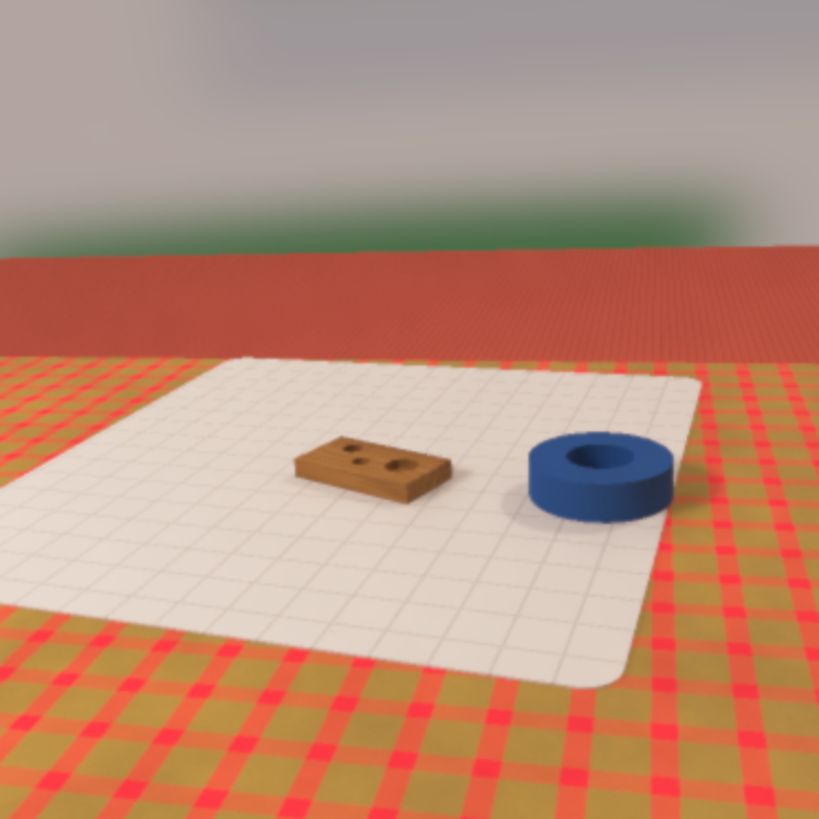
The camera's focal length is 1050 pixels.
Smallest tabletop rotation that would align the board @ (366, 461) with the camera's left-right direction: 36 degrees
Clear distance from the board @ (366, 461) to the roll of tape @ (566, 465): 0.041 m
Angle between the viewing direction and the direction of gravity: 72 degrees
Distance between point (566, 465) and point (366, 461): 0.106 m
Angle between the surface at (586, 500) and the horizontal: 90 degrees
